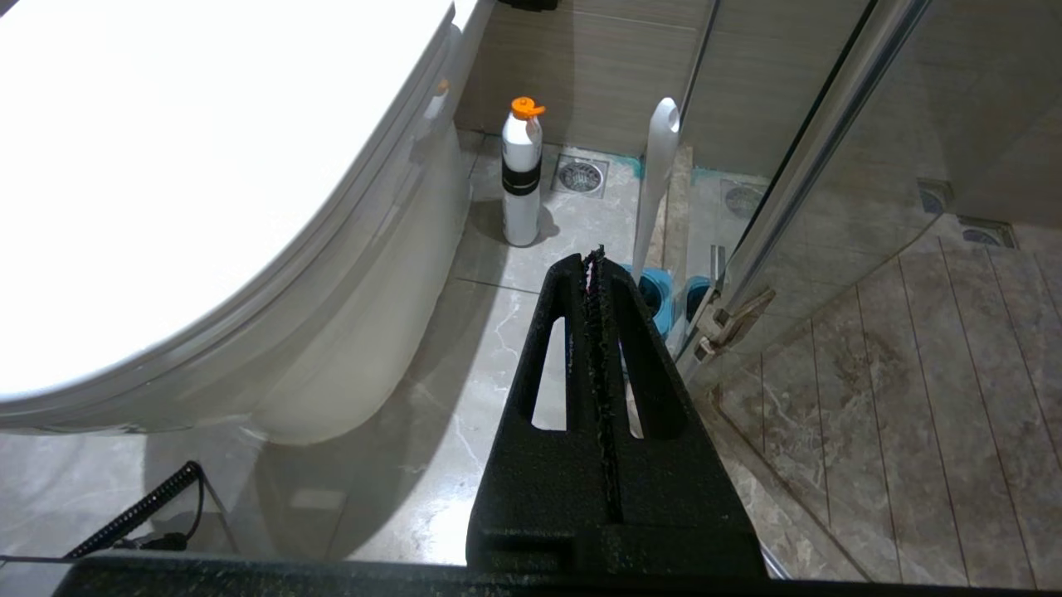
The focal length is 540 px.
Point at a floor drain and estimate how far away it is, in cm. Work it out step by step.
Pixel: (581, 177)
Opposite edges: (558, 177), (602, 177)
Apparent size = 602 − 558 = 44 px
Actual size ≈ 8.4 cm
Depth = focal length × actual size / apparent size = 540 × 8.4 / 44 = 103.1 cm
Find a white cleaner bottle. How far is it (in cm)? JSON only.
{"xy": [521, 131], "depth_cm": 73.2}
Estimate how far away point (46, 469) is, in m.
0.72
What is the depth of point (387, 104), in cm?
44.2
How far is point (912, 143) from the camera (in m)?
0.34
